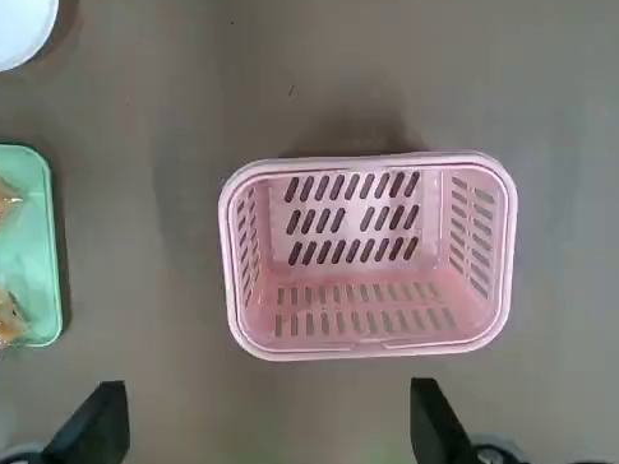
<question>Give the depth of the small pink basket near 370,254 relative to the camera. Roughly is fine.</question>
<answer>roughly 25 in</answer>
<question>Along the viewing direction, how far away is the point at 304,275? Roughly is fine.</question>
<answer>roughly 25 in</answer>
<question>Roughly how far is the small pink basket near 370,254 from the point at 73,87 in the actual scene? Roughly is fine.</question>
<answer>roughly 16 in</answer>
